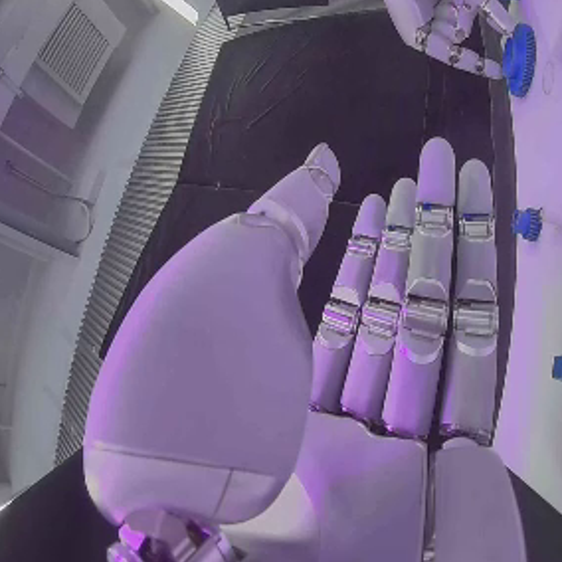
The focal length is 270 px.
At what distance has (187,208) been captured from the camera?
1.084 m

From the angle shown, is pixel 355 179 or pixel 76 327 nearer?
pixel 355 179

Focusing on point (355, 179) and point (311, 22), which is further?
point (311, 22)

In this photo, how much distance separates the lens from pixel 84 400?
1.172 metres

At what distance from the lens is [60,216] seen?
144.7 centimetres

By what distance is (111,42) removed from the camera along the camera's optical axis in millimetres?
1427

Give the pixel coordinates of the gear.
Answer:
[519,56]

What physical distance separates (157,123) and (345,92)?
1.146m

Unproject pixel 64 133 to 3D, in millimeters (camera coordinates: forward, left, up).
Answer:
(1372, 1500, 783)

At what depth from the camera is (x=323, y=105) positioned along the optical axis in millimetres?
871

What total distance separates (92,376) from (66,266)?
655 millimetres

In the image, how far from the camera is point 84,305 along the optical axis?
131.8 centimetres

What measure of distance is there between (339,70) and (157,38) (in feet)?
5.385

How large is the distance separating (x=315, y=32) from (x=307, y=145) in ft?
1.686

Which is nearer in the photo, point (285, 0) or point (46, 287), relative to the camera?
point (285, 0)

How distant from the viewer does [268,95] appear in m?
1.003

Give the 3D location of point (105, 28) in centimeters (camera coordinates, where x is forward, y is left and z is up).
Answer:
(134.7, 128.9, 143.8)

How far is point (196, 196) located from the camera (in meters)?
1.071
